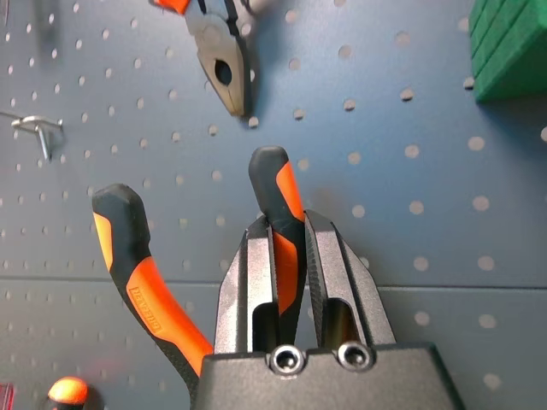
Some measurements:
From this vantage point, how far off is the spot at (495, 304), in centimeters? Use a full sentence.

From the viewpoint of this photo, the spot at (495, 304) is 15.9 centimetres away.

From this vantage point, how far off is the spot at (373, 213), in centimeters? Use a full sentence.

From the viewpoint of this photo, the spot at (373, 213) is 18.5 centimetres away.

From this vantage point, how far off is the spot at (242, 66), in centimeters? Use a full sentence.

From the viewpoint of this photo, the spot at (242, 66) is 20.2 centimetres away.

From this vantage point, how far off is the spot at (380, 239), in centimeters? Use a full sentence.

From the viewpoint of this photo, the spot at (380, 239) is 18.3 centimetres away.

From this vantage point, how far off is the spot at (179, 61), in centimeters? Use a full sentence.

From the viewpoint of this photo, the spot at (179, 61) is 24.5 centimetres away.

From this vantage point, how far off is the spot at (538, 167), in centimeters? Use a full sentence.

From the viewpoint of this photo, the spot at (538, 167) is 15.5 centimetres away.

